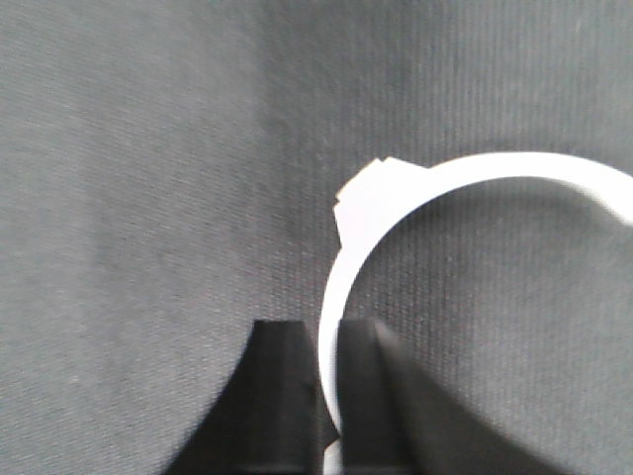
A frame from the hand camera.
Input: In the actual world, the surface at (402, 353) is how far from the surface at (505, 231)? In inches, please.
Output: 3.4
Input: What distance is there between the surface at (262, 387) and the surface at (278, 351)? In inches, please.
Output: 0.4
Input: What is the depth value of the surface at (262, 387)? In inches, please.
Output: 3.2
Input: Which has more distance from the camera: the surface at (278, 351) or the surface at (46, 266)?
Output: surface at (46, 266)
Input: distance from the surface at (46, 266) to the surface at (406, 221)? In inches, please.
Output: 5.1
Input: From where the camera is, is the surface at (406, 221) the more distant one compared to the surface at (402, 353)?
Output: Yes
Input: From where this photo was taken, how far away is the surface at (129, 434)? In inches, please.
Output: 7.3
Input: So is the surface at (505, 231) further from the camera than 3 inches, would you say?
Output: Yes
